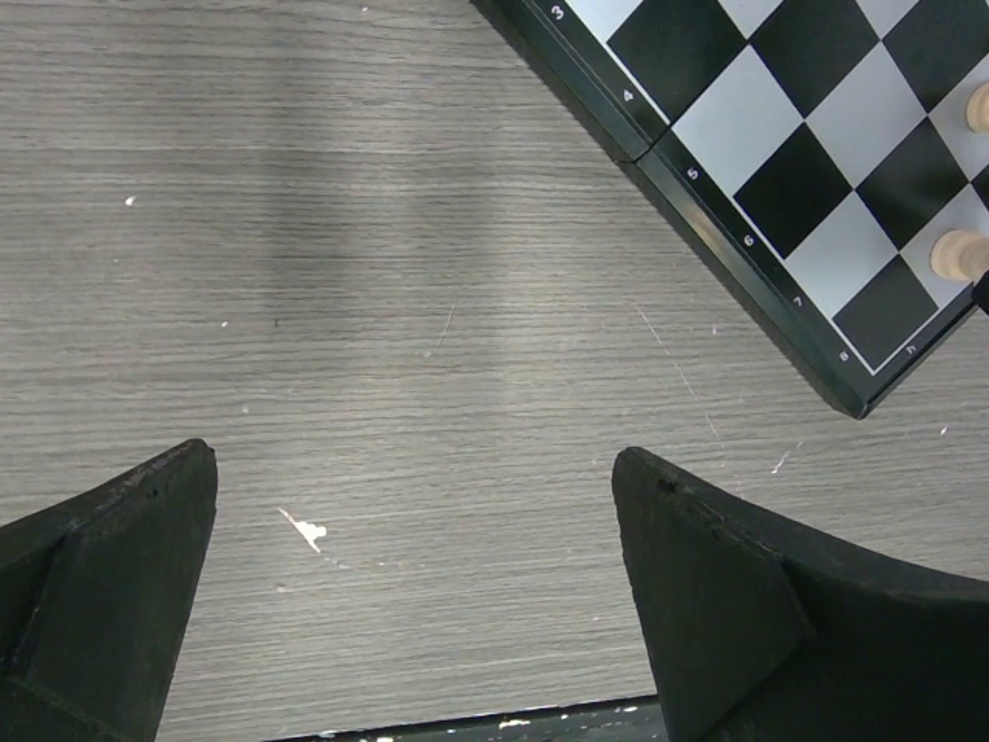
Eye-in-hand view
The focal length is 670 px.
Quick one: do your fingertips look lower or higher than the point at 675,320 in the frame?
lower

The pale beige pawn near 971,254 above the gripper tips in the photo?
yes

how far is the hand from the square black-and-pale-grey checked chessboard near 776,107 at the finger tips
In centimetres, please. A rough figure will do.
16 centimeters

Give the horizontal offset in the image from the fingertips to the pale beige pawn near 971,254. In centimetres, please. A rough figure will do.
right by 19 centimeters

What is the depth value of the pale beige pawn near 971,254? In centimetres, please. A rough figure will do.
22 centimeters

